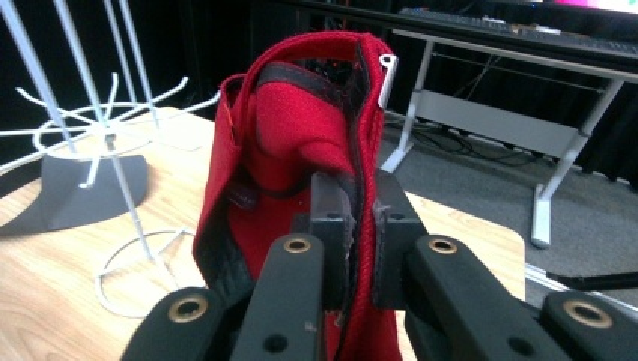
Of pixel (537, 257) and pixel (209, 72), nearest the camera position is pixel (537, 257).
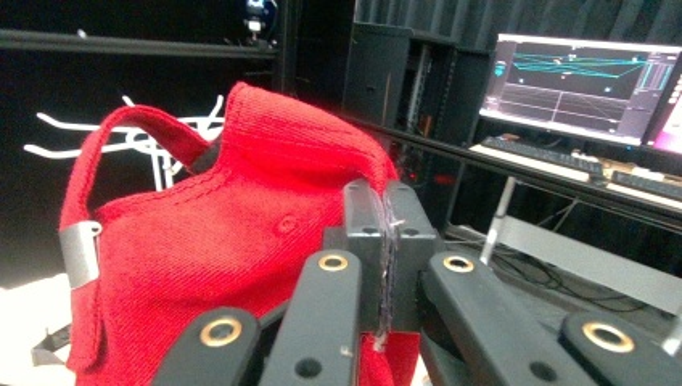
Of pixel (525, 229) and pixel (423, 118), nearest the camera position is pixel (525, 229).
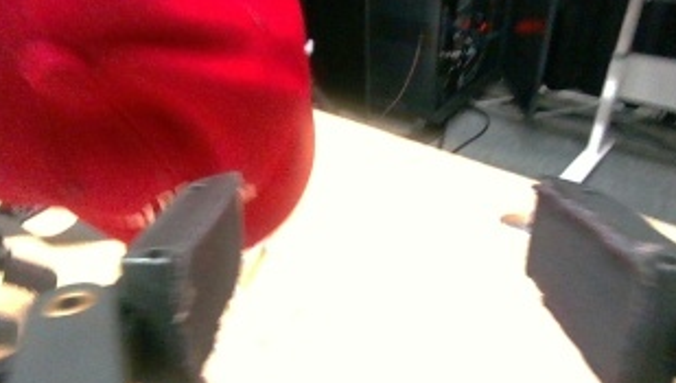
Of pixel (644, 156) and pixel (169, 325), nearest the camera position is pixel (169, 325).
